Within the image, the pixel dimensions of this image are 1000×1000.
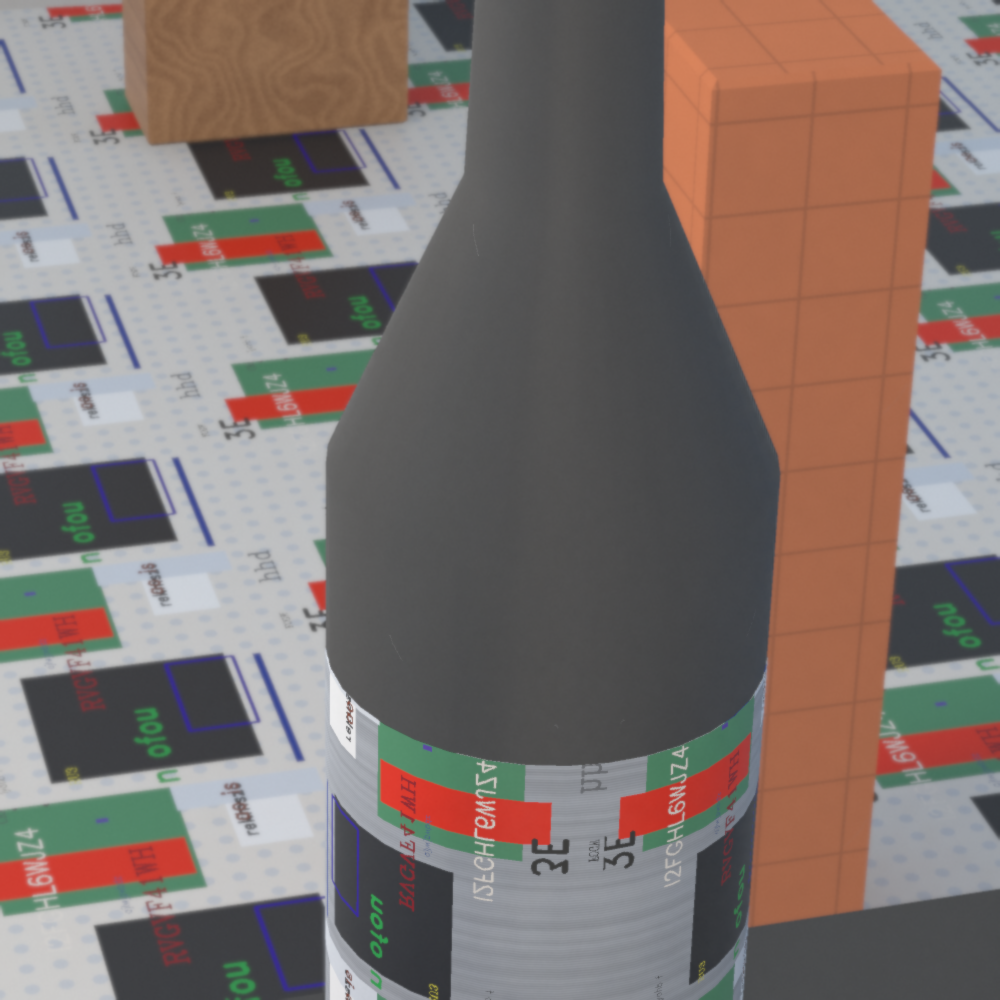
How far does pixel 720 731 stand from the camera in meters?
0.572

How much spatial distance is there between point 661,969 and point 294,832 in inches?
64.40

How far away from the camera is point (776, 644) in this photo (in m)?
1.965

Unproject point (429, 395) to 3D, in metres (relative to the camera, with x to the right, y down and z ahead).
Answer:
(-0.011, -0.017, 0.547)

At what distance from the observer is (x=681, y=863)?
0.579m

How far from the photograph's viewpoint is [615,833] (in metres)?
0.569

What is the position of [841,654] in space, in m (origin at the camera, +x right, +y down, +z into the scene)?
(0.196, 0.089, 1.981)

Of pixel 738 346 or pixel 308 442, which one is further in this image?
pixel 308 442

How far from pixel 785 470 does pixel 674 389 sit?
1.369m

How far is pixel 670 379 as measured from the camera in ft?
1.788

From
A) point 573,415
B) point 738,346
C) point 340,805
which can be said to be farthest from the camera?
point 738,346

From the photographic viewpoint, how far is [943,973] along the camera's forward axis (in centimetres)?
76.1

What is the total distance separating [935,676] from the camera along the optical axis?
2.392 meters

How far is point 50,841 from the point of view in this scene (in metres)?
2.195

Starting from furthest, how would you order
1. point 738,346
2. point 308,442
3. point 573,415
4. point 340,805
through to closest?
point 308,442
point 738,346
point 340,805
point 573,415

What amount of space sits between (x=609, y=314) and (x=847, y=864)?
61.09 inches

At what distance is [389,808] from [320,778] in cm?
169.6

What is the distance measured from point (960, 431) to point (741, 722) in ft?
7.070

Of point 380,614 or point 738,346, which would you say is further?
point 738,346

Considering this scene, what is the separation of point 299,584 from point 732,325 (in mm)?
699

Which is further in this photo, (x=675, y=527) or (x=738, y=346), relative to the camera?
(x=738, y=346)

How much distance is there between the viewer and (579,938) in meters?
0.578

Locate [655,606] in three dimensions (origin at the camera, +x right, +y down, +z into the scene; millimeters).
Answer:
(25, 17, 549)
